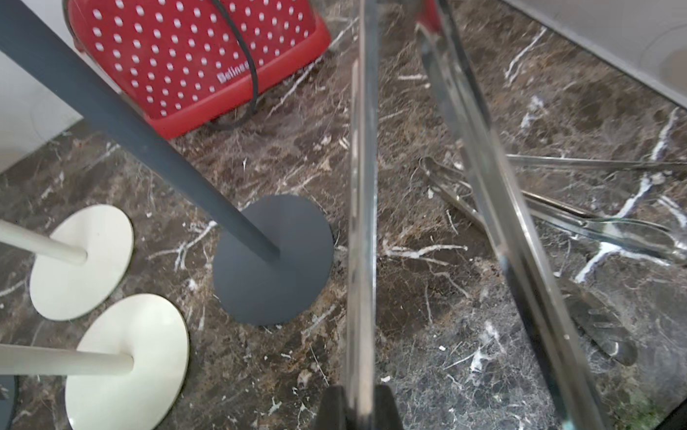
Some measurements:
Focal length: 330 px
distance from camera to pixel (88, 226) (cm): 44.0
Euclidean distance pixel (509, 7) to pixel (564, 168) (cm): 24.1
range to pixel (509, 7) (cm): 43.8
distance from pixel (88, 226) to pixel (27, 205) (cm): 13.5
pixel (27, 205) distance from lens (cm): 48.8
